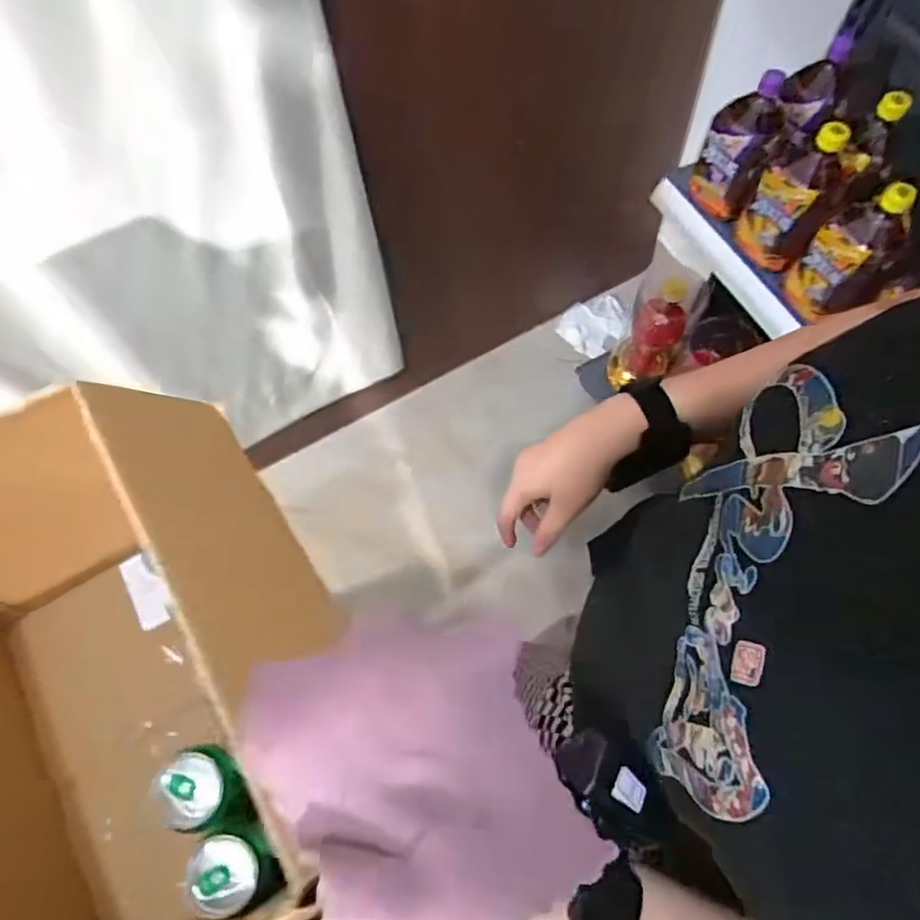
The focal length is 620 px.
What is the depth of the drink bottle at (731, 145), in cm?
82.5
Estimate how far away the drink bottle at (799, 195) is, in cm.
79.0
